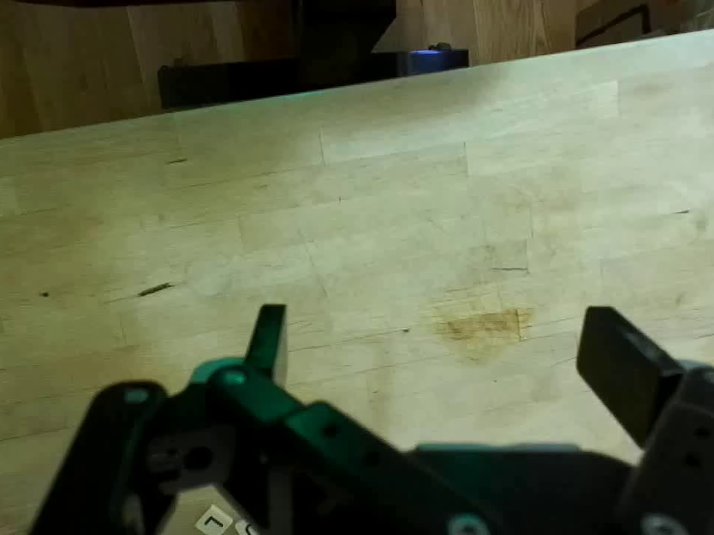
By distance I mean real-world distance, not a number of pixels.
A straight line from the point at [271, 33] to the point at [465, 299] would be 854mm long.
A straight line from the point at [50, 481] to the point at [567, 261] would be 378mm long.
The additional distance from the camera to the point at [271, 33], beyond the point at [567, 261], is 666mm.
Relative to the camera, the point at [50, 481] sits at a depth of 355mm.
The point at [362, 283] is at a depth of 360mm.
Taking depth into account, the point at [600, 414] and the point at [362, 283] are 200mm apart.
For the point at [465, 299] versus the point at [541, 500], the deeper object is the point at [465, 299].
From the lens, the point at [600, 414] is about 401mm away.
